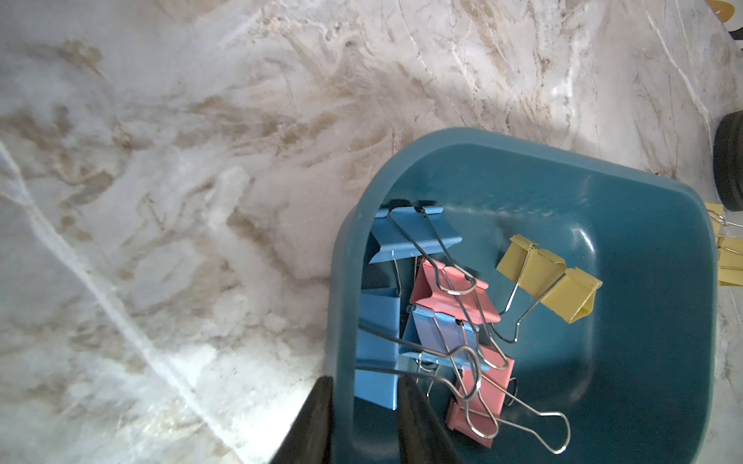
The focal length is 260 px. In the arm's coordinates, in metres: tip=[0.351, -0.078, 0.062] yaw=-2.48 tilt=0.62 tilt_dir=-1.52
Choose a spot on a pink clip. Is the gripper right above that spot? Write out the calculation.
Pink clip: pixel (429, 295)
Going straight down, the gripper lands at: (332, 340)
Gap right in the picture ~ 0.048 m
Gap up in the picture ~ 0.022 m
Picture right, in the arm's axes = (cos(yaw), sin(yaw)) = (cos(-2.48), sin(-2.48)) = (-0.789, -0.614)
Picture up, in the arm's axes = (-sin(yaw), cos(yaw)) = (0.614, -0.789)
Move = gap right * picture right + gap up * picture up = 0.048 * (-0.789, -0.614) + 0.022 * (0.614, -0.789) = (-0.024, -0.047) m
Target = tip + move = (0.351, -0.078) + (-0.024, -0.047) = (0.327, -0.125) m
Distance to move = sqrt((-0.024)**2 + (-0.047)**2) = 0.053 m
Lined up (within 0.02 m)? 0.053 >= 0.02, so no
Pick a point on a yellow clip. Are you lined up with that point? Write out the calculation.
Yellow clip: pixel (571, 297)
Going straight down, the gripper lands at: (332, 340)
Gap right in the picture ~ 0.116 m
Gap up in the picture ~ 0.022 m
Picture right, in the arm's axes = (cos(yaw), sin(yaw)) = (cos(-2.48), sin(-2.48)) = (-0.789, -0.614)
Picture up, in the arm's axes = (-sin(yaw), cos(yaw)) = (0.614, -0.789)
Move = gap right * picture right + gap up * picture up = 0.116 * (-0.789, -0.614) + 0.022 * (0.614, -0.789) = (-0.078, -0.089) m
Target = tip + move = (0.351, -0.078) + (-0.078, -0.089) = (0.273, -0.167) m
Distance to move = sqrt((-0.078)**2 + (-0.089)**2) = 0.118 m
Lined up (within 0.02 m)? 0.118 >= 0.02, so no
